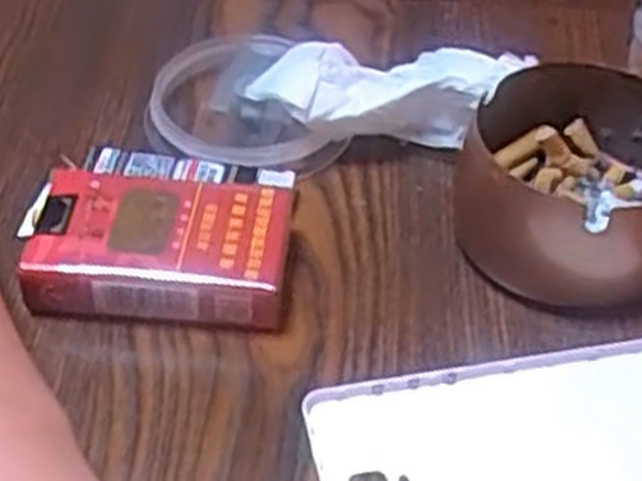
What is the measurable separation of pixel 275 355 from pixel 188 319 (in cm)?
3.2

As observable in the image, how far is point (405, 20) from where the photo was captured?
1.766ft

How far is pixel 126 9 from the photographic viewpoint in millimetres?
521

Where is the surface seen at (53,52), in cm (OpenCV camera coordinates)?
(-12.3, -8.6, 50.0)

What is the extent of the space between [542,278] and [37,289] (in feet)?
0.579

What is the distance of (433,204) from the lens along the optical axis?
1.387 ft

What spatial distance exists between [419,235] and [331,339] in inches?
2.49

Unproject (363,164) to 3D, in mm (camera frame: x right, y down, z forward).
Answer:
(17, -31, 436)

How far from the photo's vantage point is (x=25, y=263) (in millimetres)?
359

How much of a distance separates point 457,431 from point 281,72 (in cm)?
16.8

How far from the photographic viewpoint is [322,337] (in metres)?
0.370

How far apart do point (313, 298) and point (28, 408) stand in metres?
0.126

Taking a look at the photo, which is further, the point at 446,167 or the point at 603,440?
the point at 446,167

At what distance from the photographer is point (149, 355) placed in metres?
0.371

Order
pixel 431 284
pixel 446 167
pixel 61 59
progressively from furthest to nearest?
pixel 61 59 > pixel 446 167 > pixel 431 284

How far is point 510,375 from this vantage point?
1.159 ft

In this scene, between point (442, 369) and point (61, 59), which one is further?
point (61, 59)

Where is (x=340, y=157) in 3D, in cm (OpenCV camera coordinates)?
(0.8, -3.4, 44.2)

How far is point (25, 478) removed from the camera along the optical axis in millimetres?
259

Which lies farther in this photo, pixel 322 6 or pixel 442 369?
pixel 322 6

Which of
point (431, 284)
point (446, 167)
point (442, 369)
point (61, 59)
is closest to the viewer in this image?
point (442, 369)

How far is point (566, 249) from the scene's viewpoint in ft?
1.203
